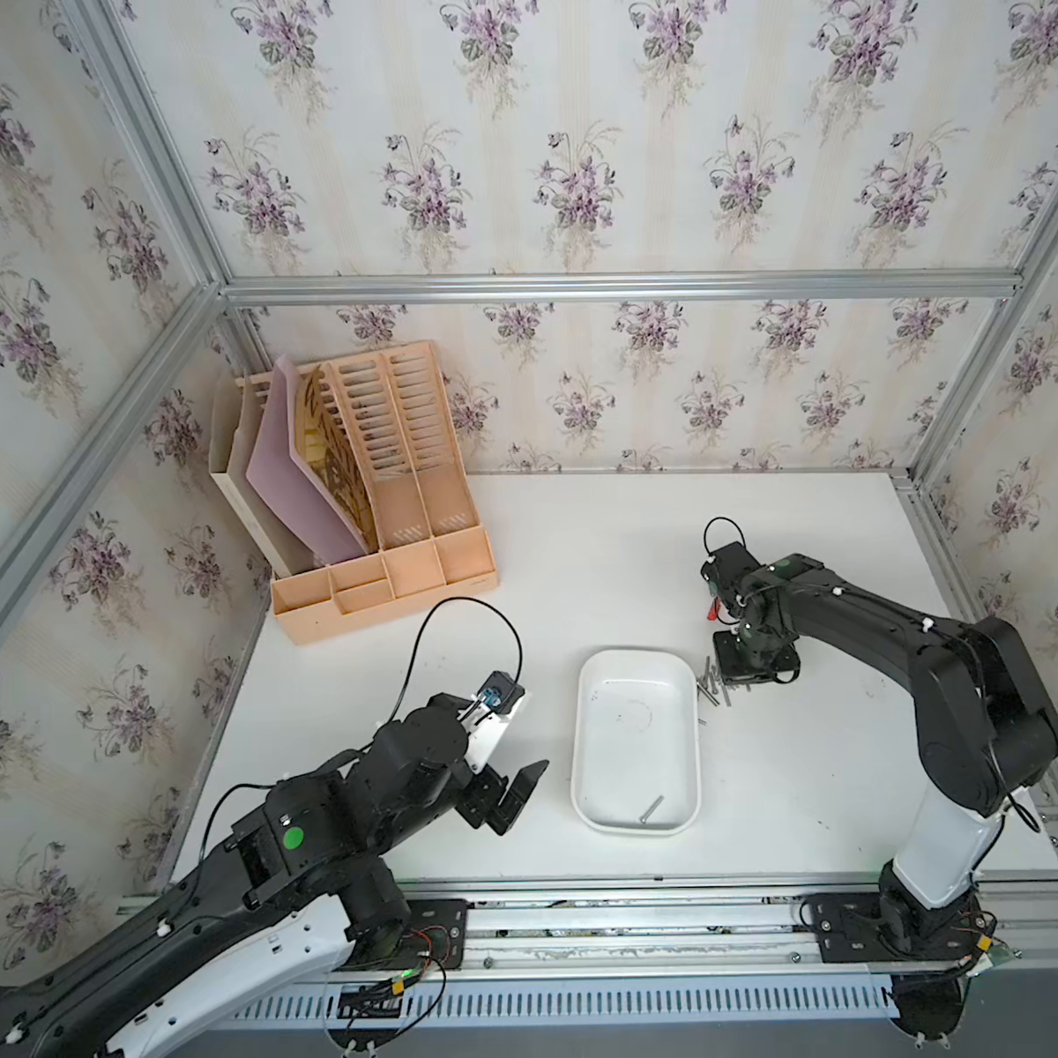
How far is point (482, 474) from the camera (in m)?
1.264
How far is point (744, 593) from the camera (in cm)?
69.7
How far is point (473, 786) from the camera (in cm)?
61.1
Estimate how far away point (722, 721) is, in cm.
92.3
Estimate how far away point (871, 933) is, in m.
0.744
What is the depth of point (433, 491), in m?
1.207
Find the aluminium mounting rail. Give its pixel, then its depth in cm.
(581, 935), 76.0 cm
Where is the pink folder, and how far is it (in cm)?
(320, 527), 93.5 cm
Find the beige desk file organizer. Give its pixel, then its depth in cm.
(381, 427), 112.0 cm
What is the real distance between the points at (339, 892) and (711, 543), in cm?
55.2
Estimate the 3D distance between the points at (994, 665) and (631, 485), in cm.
80.0
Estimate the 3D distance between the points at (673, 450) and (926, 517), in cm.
49.2
